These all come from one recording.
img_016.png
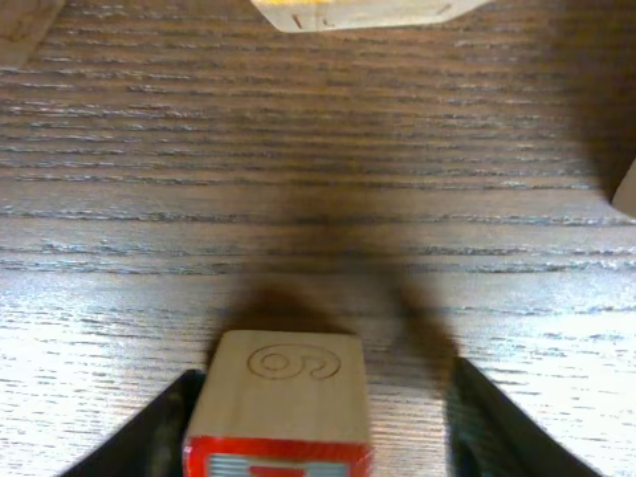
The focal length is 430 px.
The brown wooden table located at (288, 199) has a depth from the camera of 8.4 cm.
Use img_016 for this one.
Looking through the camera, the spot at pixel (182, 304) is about 9.3 cm away.
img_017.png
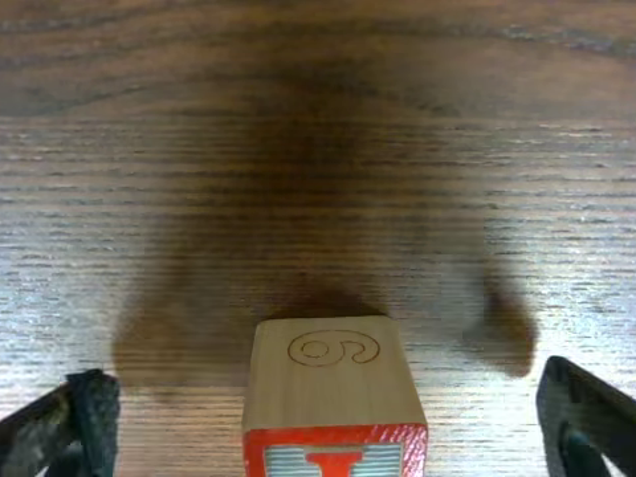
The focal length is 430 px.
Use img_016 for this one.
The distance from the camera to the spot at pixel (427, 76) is 7.5 cm.
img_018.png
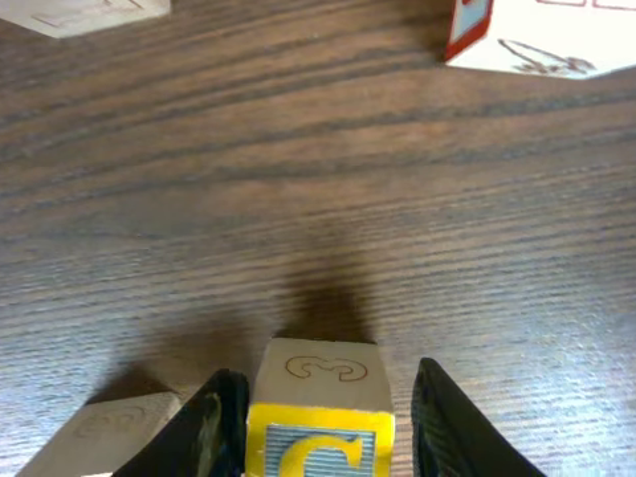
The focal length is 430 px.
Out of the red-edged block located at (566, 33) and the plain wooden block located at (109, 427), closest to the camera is the red-edged block.
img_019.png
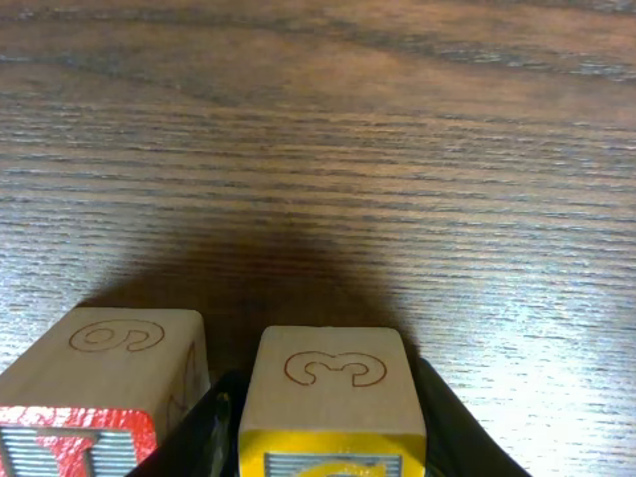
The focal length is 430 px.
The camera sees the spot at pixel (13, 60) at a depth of 7.6 cm.
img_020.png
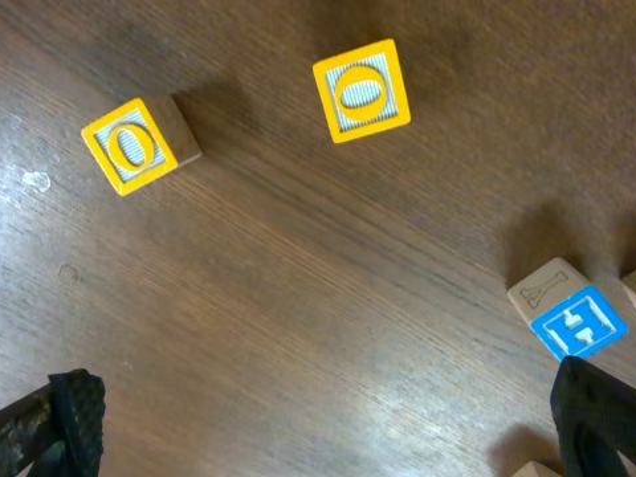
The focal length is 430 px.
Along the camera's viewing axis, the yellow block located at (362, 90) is 15.7 cm out.
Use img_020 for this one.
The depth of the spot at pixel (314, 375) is 23.8 cm.
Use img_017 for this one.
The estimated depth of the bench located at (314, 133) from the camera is 7.9 cm.
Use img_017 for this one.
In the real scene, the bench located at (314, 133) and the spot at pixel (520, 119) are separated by 3.8 cm, point to point.
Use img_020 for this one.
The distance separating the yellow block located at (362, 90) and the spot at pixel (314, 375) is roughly 15.4 cm.
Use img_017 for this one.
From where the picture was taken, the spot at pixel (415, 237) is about 8.8 cm away.
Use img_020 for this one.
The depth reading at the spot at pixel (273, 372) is 24.0 cm.
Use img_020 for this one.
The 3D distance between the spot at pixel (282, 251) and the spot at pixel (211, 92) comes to 8.1 cm.
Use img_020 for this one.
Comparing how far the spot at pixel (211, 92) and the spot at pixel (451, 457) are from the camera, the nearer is the spot at pixel (211, 92).
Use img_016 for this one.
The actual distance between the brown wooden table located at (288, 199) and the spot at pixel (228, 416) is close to 4.0 cm.
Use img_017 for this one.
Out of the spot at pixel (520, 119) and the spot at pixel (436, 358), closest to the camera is the spot at pixel (520, 119).
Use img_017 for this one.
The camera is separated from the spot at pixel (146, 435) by 10.7 cm.
